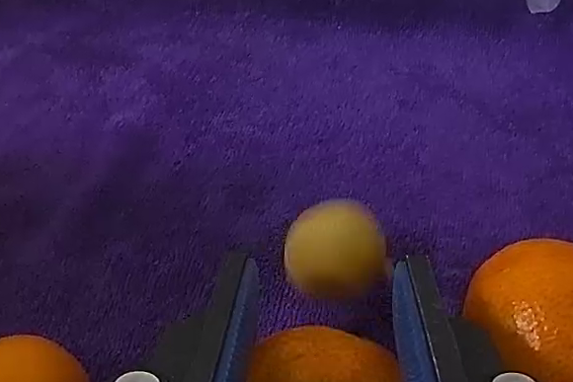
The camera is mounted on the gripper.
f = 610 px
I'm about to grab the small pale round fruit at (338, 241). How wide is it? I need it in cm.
2.5 cm
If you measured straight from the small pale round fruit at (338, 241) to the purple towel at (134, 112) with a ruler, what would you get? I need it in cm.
10.3 cm
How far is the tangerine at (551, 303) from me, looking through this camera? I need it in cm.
11.3 cm
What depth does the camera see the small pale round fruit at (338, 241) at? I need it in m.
0.143 m
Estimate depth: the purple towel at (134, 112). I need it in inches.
8.3 in
